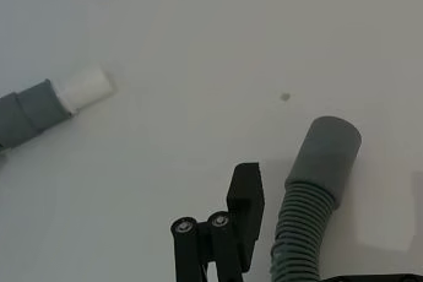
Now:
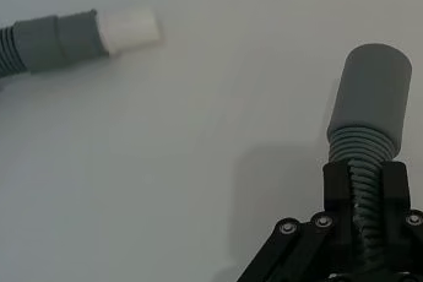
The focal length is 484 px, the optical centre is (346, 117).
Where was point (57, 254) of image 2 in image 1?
out of view
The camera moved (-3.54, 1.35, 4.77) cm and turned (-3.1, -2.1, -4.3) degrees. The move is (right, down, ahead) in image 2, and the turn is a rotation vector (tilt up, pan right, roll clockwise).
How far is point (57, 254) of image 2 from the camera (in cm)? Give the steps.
In image 1: out of view, so can't triangulate
Estimated depth ≈ 17.8 cm
